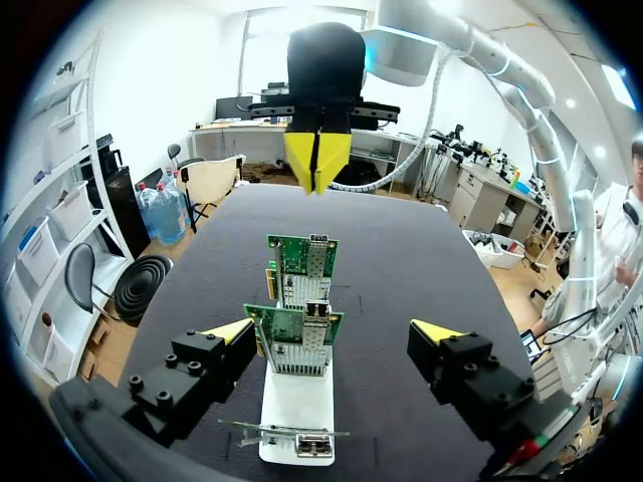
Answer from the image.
- Between the surface at (x=436, y=159) and the surface at (x=356, y=68), how far is it? Use a full sentence.
- The actual distance between the surface at (x=356, y=68) and the surface at (x=436, y=159) is close to 2.611 m.
- What's the camera depth reading for the surface at (x=414, y=397)? Use a full sentence.
- In camera coordinates, the surface at (x=414, y=397) has a depth of 0.204 m.
- Give me the range from the camera to the surface at (x=436, y=159). Use a full sentence.
- The estimated depth of the surface at (x=436, y=159) from the camera is 2.223 m.
- Okay, the surface at (x=356, y=68) versus the surface at (x=342, y=377): which one's closer to the camera? Use a full sentence.
- Measured from the camera, the closer of the surface at (x=356, y=68) and the surface at (x=342, y=377) is the surface at (x=356, y=68).
- Roughly how far is the surface at (x=414, y=397) from the surface at (x=302, y=256) in the actual scene? Use a full sentence.
- The vector from the surface at (x=414, y=397) to the surface at (x=302, y=256) has a length of 0.227 m.
- Compared with the surface at (x=364, y=169), is the surface at (x=302, y=256) closer to the camera? Reply YES or NO.
- YES
- How far away does the surface at (x=283, y=389) sit from the point where this was shot? Use a full sentence.
- The distance from the camera to the surface at (x=283, y=389) is 0.192 m.
